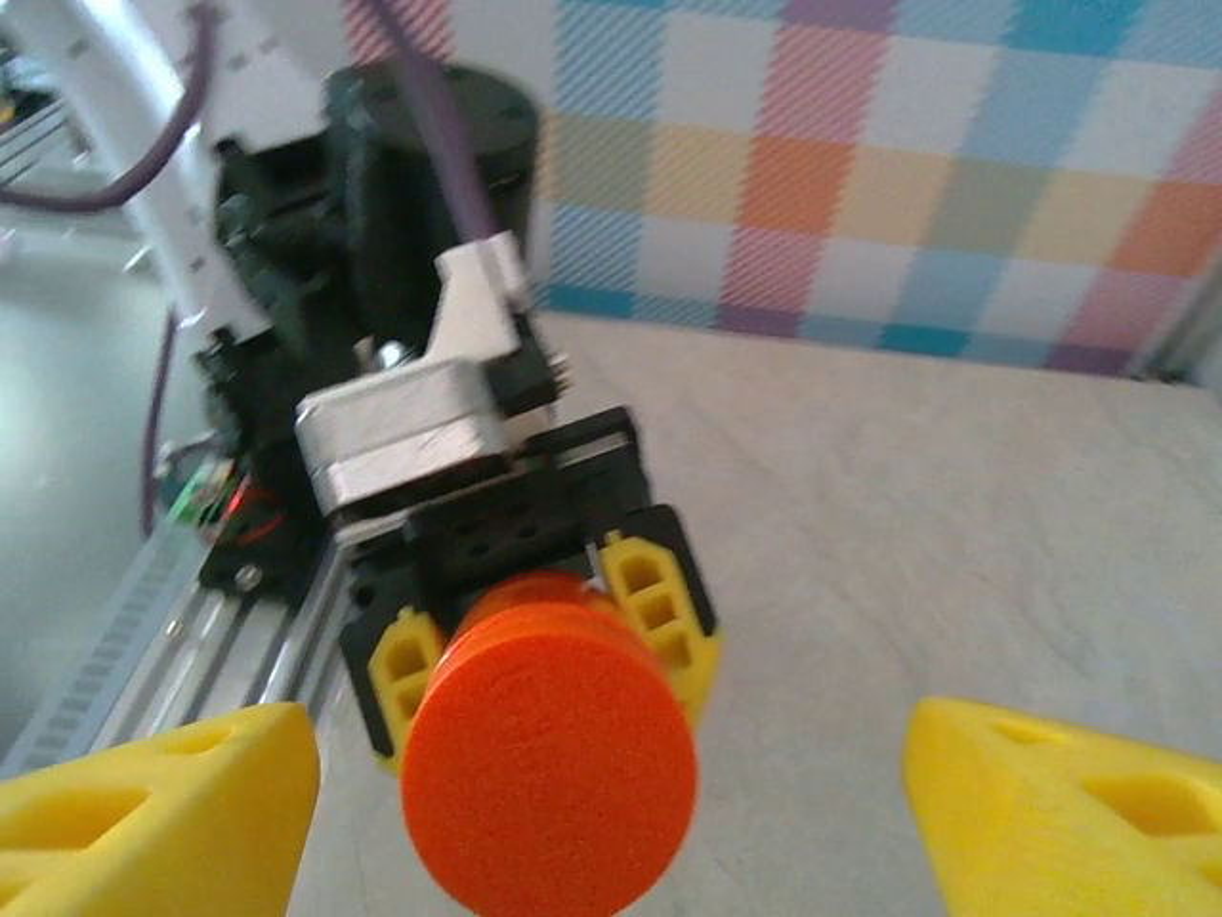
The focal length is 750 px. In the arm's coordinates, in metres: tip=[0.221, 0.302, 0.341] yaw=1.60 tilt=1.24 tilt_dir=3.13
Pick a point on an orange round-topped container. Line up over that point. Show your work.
Orange round-topped container: at (548, 772)
Where the gripper would land: (587, 838)
Offset right in the image: about -0.007 m
Offset up in the image: about 0.007 m
Image right, in the arm's axes = (cos(yaw), sin(yaw)) = (cos(1.60), sin(1.60)) = (-0.029, 1.000)
Image up, in the arm's axes = (-sin(yaw), cos(yaw)) = (-1.000, -0.029)
Move = offset right * image right + offset up * image up = -0.007 * (-0.029, 1.000) + 0.007 * (-1.000, -0.029) = (-0.007, -0.007) m
New position = tip + move = (0.221, 0.302) + (-0.007, -0.007) = (0.214, 0.295) m
Length of the move = sqrt((-0.007)^2 + (-0.007)^2) = 0.010 m
Already lined up (within 0.02 m)? 0.010 < 0.02, so yes
